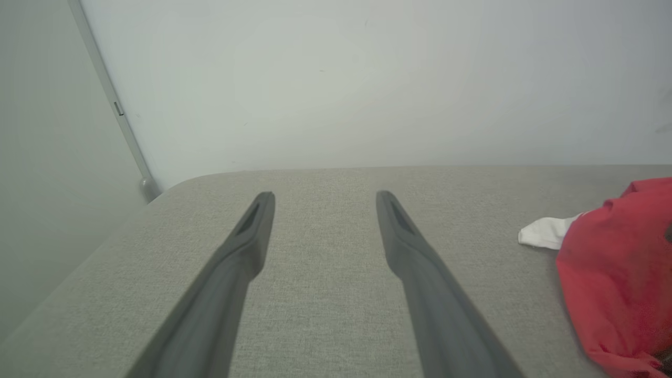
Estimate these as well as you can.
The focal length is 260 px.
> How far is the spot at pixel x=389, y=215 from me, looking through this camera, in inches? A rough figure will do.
3
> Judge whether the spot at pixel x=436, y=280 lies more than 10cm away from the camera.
No.
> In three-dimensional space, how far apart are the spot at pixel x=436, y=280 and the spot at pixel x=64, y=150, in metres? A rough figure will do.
0.75
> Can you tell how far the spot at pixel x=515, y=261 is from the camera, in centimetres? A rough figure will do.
26
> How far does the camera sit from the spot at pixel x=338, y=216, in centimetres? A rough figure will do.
34
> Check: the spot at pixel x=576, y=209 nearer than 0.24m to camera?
No.
